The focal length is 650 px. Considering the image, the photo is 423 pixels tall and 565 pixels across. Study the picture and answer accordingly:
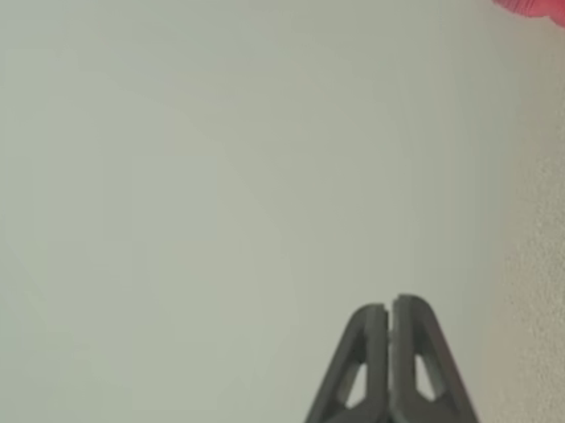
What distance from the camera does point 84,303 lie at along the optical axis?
86.7cm

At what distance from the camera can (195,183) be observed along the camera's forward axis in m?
0.782

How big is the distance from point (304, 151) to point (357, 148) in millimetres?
61

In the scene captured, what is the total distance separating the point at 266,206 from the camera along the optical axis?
31.14 inches

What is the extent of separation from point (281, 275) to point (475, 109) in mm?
318

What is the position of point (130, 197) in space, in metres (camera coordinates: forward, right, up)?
(0.794, -0.173, 0.016)

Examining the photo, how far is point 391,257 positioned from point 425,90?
21.9cm

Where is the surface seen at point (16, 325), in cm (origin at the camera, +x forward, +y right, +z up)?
(88.8, -33.3, -14.6)

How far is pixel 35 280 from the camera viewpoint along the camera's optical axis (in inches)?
33.66

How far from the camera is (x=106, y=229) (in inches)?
32.12

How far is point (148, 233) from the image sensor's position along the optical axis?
0.815 m

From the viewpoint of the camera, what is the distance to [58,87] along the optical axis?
0.738 meters

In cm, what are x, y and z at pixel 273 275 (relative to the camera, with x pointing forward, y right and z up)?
(83.4, -0.9, -8.1)

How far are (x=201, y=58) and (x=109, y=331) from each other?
387mm

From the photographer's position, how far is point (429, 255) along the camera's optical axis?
2.641 ft

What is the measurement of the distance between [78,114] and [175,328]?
0.301m

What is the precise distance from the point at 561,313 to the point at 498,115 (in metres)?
0.433

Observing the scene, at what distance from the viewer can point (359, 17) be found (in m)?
0.667
